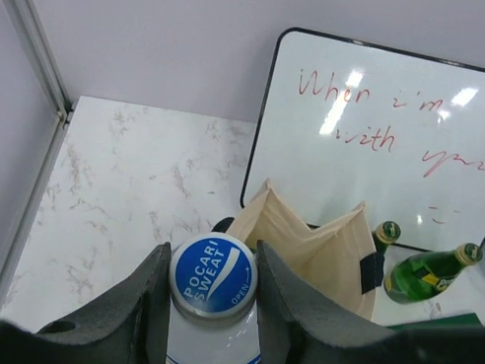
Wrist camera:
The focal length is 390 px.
The real-world width of the green bottle seen at column 418, row 278 is close to 2 in.
The blue label seen at column 212, row 275 is approximately 1 in in width.
